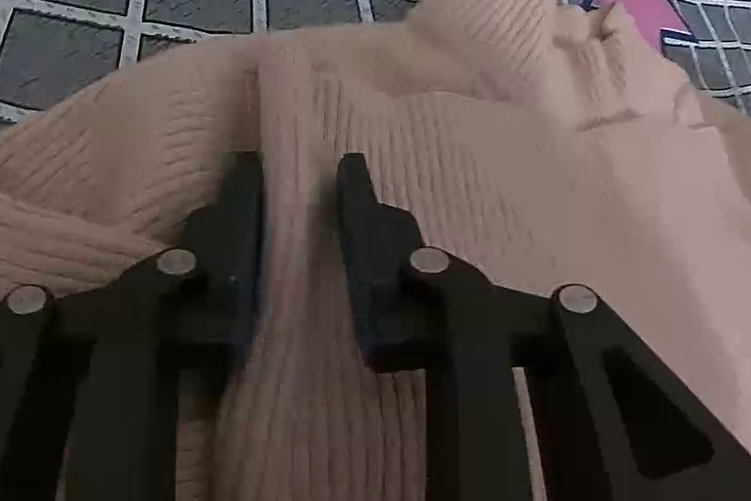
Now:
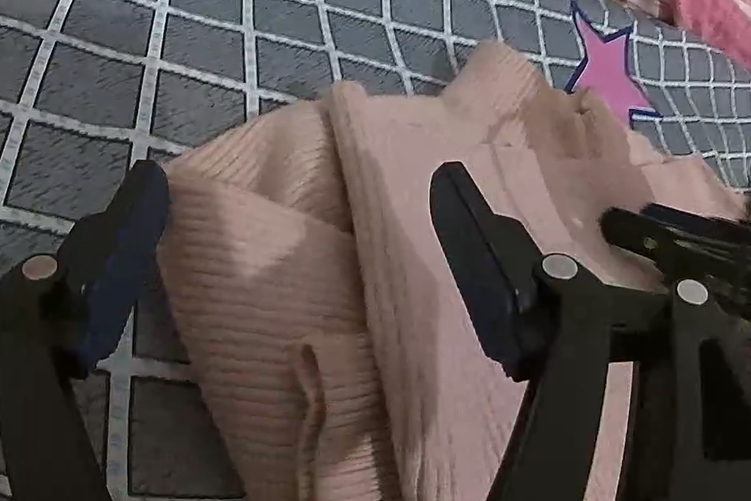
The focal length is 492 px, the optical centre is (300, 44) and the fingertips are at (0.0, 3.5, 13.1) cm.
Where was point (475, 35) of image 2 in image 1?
out of view
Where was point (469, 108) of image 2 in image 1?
[441, 39]
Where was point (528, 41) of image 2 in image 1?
out of view
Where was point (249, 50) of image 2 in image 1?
out of view
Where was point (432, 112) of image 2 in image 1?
[384, 49]
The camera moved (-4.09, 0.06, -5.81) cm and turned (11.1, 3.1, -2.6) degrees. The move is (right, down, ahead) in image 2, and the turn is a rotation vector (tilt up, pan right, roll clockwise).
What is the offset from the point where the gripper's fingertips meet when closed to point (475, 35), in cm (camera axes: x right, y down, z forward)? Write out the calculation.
In image 1: out of view, so can't triangulate
Estimated depth ≈ 30.4 cm
Right of the camera ≈ 11.3 cm
Down from the camera ≈ -0.6 cm
Offset = (right, down, depth) − fingertips = (11.3, -0.6, 30.4) − (0.0, 3.5, 13.1) = (11.3, -4.1, 17.3) cm
If I closed now, would that point be between the fingertips? no
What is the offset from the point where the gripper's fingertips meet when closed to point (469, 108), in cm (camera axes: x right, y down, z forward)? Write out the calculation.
In image 1: (441, 39)
Lens distortion: too large to triangulate
Estimated depth ≈ 22.7 cm
Right of the camera ≈ 8.2 cm
Down from the camera ≈ 3.1 cm
Offset = (right, down, depth) − fingertips = (8.2, 3.1, 22.7) − (0.0, 3.5, 13.1) = (8.2, -0.4, 9.6) cm
If I closed now, would that point be between the fingertips? no
